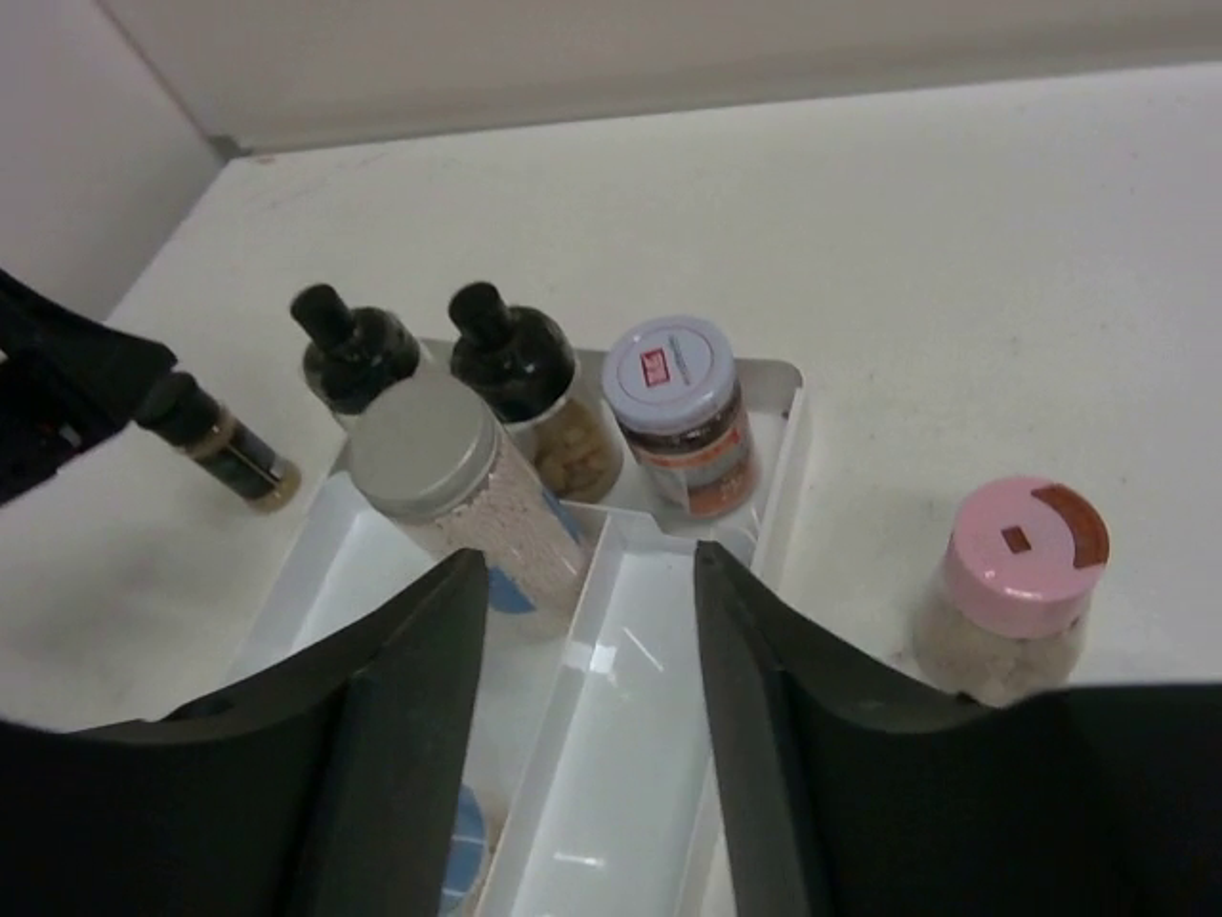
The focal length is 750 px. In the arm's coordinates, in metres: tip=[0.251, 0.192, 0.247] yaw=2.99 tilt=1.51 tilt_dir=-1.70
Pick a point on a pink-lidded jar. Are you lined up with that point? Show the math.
Pink-lidded jar: at (1028, 574)
Going straight down, the gripper lands at: (761, 805)
Offset right in the picture ~ 0.106 m
Offset up in the picture ~ 0.039 m
Picture right, in the arm's axes = (cos(yaw), sin(yaw)) = (cos(2.99), sin(2.99)) = (-0.989, 0.151)
Picture up, in the arm's axes = (-sin(yaw), cos(yaw)) = (-0.151, -0.989)
Move = offset right * picture right + offset up * picture up = 0.106 * (-0.989, 0.151) + 0.039 * (-0.151, -0.989) = (-0.111, -0.023) m
Goal = tip + move = (0.251, 0.192) + (-0.111, -0.023) = (0.140, 0.169) m
Length of the move = sqrt((-0.111)**2 + (-0.023)**2) = 0.113 m
Lined up (within 0.02 m)? 0.113 >= 0.02, so no
